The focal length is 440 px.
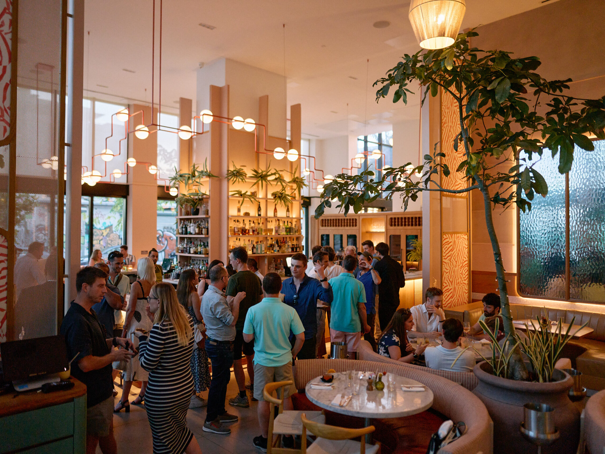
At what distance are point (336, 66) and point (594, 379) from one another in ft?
24.7

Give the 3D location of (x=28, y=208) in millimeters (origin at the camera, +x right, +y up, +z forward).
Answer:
(-1882, 126, 3014)

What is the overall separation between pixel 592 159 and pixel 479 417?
18.7 feet

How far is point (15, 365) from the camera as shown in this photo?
8.27ft

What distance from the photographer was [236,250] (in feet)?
16.0

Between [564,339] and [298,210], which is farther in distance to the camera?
[298,210]

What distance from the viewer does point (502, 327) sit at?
5211 mm

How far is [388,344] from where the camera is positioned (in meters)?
4.18

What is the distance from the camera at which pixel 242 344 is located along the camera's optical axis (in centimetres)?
503

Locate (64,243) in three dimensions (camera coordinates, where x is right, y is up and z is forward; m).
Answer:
(-1.79, -0.13, 3.32)

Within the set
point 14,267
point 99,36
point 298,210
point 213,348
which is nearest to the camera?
point 14,267

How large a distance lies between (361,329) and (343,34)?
562cm

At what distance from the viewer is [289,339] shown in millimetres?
4322

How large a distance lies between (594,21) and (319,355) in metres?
6.24

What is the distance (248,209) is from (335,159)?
8438 mm

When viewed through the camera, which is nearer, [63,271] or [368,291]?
[63,271]

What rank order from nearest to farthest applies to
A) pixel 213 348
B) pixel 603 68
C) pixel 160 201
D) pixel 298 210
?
pixel 213 348, pixel 603 68, pixel 298 210, pixel 160 201

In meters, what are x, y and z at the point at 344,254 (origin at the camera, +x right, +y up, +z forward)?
(0.81, -0.53, 8.58)

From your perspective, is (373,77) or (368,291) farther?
(373,77)

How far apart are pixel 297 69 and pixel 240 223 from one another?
3.76 metres

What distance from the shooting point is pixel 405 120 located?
1439cm

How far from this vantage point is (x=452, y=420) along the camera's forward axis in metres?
2.77

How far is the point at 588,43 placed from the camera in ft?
21.8
